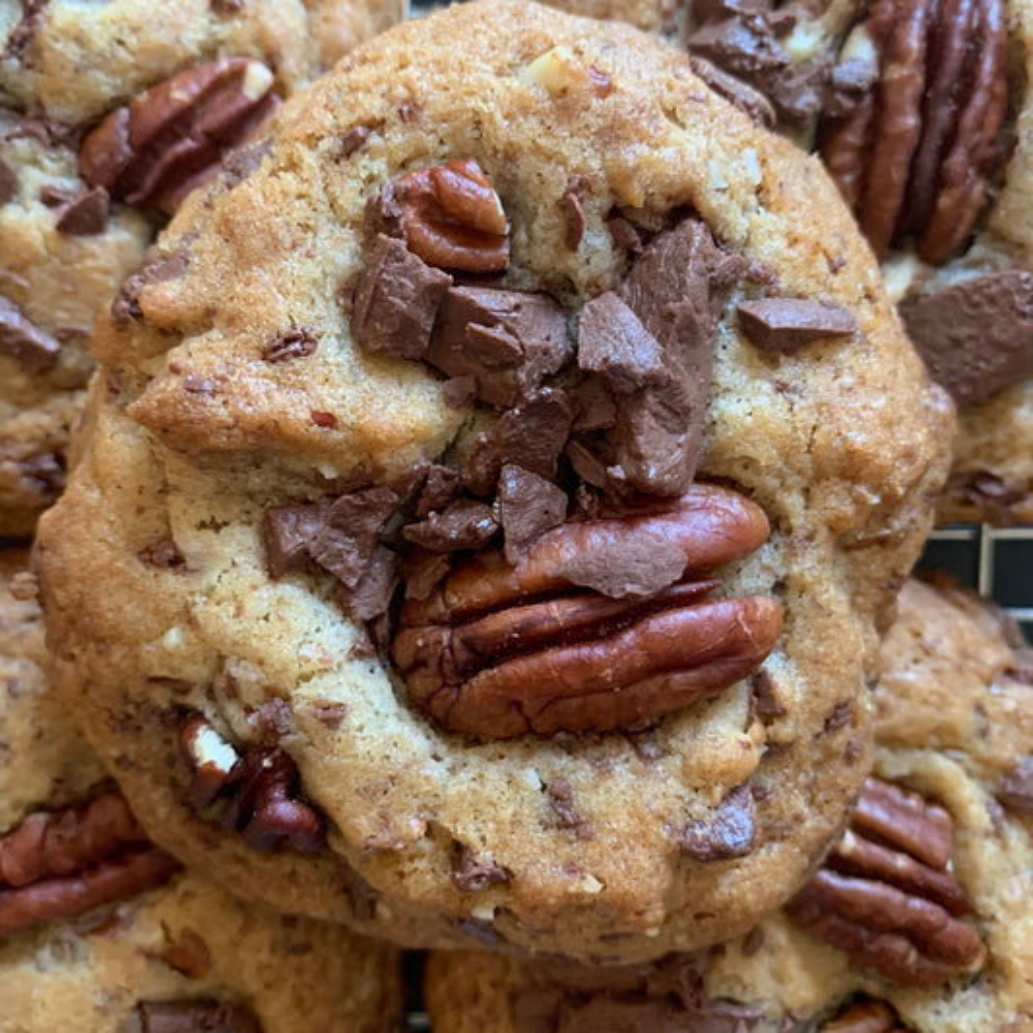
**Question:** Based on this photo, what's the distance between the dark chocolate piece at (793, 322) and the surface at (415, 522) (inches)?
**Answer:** 1.5 inches

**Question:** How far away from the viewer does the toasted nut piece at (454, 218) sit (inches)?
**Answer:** 5.6 inches

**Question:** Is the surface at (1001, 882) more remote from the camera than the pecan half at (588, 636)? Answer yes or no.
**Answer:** yes

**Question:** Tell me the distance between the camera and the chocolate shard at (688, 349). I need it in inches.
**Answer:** 5.6 inches

